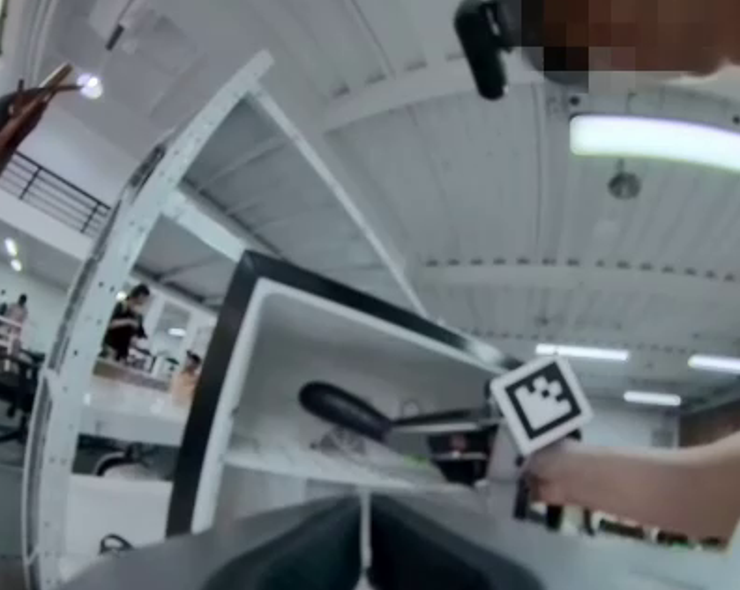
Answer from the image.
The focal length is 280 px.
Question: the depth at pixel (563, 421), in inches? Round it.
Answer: Roughly 7 in

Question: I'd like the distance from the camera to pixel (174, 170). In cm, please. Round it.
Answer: Roughly 48 cm

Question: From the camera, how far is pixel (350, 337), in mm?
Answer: Roughly 312 mm

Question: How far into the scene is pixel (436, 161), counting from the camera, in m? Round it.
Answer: Roughly 1.94 m

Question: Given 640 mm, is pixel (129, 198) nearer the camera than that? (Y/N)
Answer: N

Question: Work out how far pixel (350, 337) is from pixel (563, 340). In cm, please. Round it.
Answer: Roughly 462 cm

